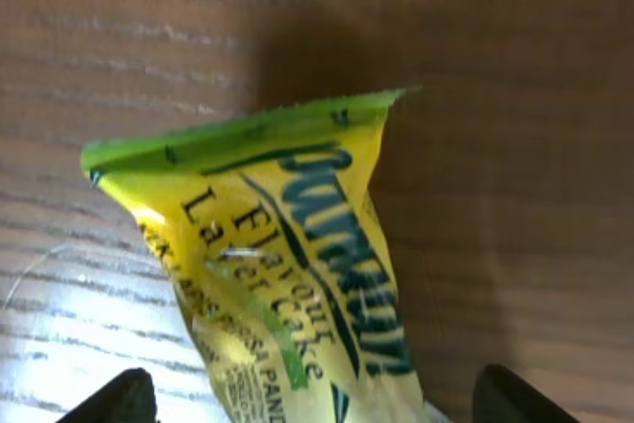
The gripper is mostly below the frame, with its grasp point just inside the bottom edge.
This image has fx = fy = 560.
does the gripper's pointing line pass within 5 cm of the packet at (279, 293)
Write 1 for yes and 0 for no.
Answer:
1
